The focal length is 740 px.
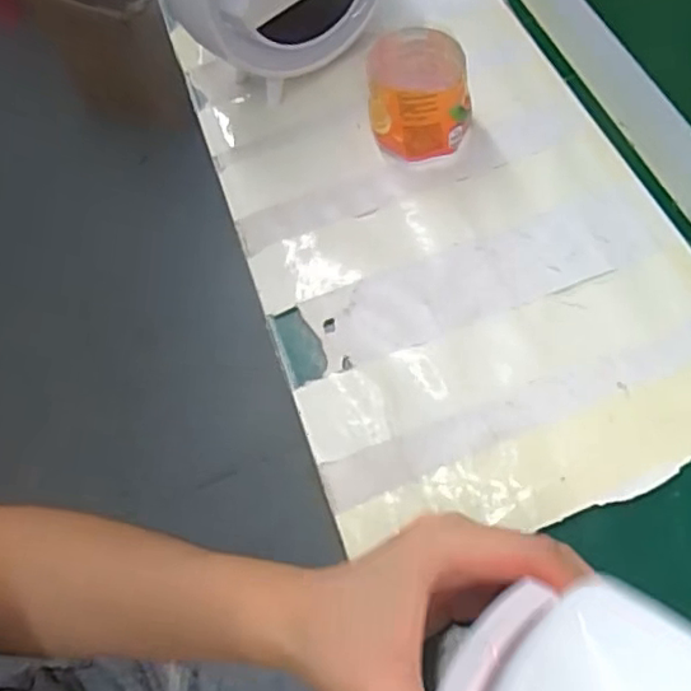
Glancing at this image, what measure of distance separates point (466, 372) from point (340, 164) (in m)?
0.164

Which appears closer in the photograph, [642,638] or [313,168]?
[642,638]

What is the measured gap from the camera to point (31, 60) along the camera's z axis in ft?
5.965

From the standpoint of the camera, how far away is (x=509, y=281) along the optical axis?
0.403 metres

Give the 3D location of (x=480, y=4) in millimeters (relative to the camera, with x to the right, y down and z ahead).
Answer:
(99, -251, 511)

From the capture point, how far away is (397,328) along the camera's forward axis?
15.89 inches

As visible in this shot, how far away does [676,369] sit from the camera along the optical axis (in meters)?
0.364

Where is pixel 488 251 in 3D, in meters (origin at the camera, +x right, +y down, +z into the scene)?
(0.084, -0.055, 0.417)

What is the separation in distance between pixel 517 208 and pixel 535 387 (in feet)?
0.373

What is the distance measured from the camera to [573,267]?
1.319 feet

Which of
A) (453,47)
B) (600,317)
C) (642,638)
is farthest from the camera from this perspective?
(453,47)

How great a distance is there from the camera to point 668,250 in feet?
1.308

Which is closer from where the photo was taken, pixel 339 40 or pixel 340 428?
pixel 340 428

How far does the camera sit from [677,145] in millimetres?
431

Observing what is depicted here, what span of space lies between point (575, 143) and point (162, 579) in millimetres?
335

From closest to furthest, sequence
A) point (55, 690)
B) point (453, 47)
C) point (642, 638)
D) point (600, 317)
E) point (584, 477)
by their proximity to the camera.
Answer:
point (642, 638), point (584, 477), point (600, 317), point (453, 47), point (55, 690)

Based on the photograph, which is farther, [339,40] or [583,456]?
[339,40]

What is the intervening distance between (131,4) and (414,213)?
101.6 cm

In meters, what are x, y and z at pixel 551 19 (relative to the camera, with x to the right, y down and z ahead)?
(0.146, -0.231, 0.489)

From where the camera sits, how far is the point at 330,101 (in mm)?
484

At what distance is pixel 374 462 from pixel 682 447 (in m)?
0.151

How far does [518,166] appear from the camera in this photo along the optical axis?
441mm

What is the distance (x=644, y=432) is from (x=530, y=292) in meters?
0.097
